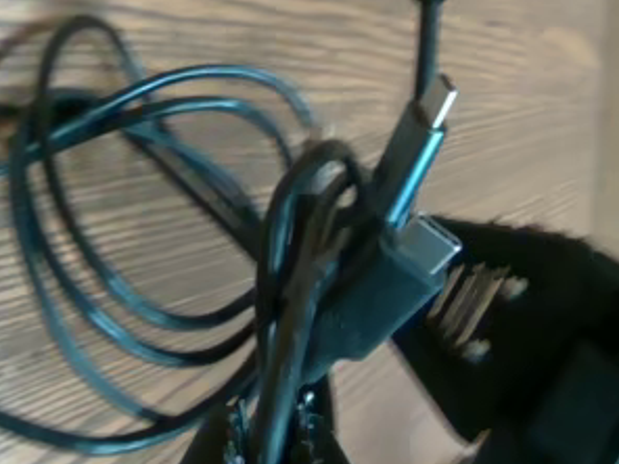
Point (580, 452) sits 166 mm from the camera.
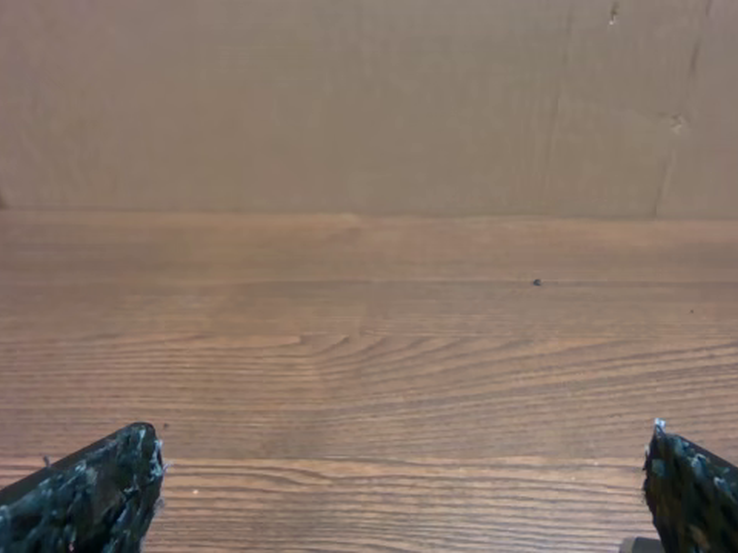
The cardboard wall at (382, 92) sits 555 mm from the camera.
